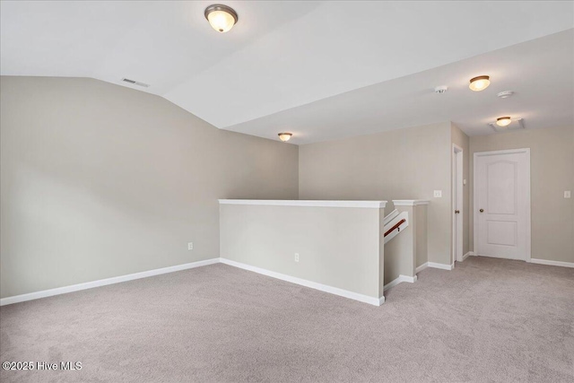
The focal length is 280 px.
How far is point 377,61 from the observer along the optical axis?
287cm

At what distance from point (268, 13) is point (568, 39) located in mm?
2432

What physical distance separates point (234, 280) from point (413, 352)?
2609 millimetres

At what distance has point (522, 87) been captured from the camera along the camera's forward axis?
3.24 metres

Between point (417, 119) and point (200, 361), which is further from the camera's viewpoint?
point (417, 119)

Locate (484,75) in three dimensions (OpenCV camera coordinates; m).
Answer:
(2.04, -1.19, 2.91)

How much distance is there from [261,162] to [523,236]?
5.26 metres

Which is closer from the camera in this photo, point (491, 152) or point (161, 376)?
point (161, 376)

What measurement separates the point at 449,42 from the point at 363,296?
2.68 meters

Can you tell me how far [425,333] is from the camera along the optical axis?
2518mm

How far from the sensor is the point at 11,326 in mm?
2756

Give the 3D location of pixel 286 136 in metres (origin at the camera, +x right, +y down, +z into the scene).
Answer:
(-0.01, -1.10, 5.68)

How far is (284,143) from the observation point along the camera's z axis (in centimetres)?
668

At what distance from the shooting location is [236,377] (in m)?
1.94

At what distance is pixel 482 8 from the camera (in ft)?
6.95

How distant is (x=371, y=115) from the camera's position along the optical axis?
4.40 meters

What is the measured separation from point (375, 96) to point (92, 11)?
3.01m

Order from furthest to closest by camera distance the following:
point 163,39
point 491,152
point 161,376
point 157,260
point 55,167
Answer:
point 491,152, point 157,260, point 55,167, point 163,39, point 161,376

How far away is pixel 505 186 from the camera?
548cm

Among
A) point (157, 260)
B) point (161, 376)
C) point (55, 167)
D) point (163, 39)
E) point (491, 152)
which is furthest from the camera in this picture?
point (491, 152)

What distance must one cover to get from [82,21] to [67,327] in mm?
2845

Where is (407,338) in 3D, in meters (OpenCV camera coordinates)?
(1.03, 1.26, 2.42)
